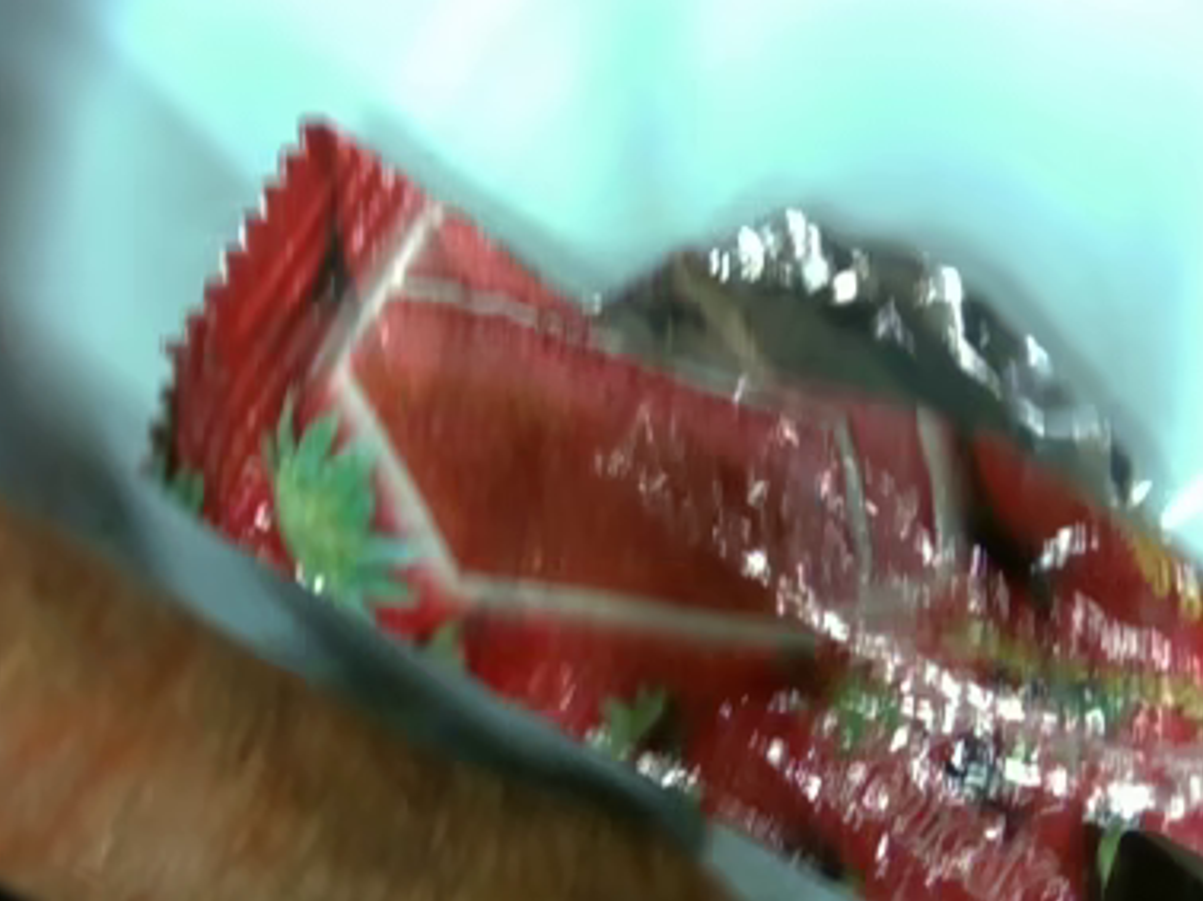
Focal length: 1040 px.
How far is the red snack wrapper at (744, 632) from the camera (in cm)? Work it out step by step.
Physical size ≈ 4.4 cm
Endpoints: (659, 774), (885, 398)
Apparent size = sqrt((885 - 659)^2 + (774 - 398)^2) = 439 px
Depth = focal length * physical size / apparent size = 1040 * 4.4 / 439 = 10.4 cm
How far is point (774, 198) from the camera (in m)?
0.10
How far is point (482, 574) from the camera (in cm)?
9.5
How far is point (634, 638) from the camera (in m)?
0.10
